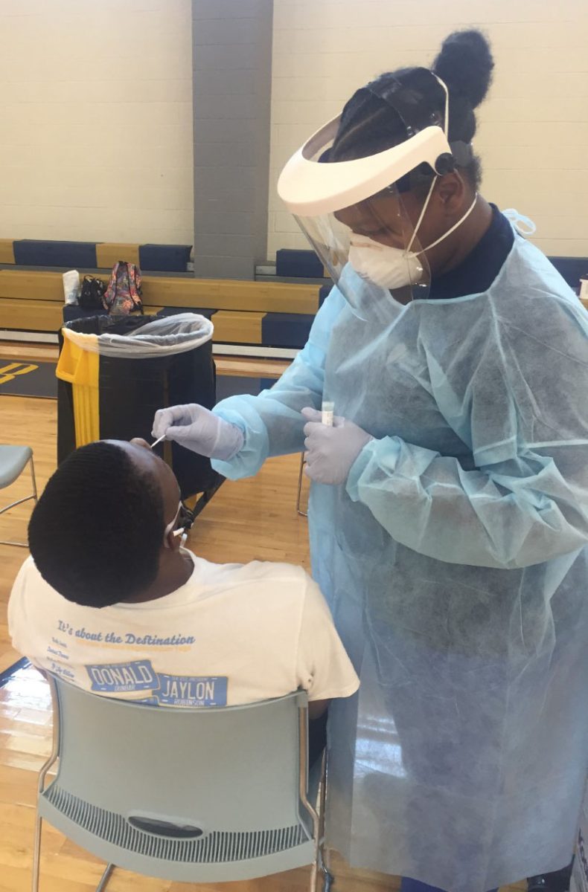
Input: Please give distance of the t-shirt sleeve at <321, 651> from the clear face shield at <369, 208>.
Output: 22.1 inches
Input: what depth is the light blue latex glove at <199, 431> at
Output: 51.4 inches
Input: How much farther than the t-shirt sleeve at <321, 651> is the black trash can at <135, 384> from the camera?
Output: 48.5 inches
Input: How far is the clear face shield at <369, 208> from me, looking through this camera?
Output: 40.0 inches
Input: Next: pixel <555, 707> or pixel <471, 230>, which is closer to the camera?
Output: pixel <471, 230>
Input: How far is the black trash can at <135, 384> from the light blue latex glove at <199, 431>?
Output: 40.8 inches
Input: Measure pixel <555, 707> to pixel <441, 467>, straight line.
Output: 17.2 inches
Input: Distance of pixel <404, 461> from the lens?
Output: 42.3 inches
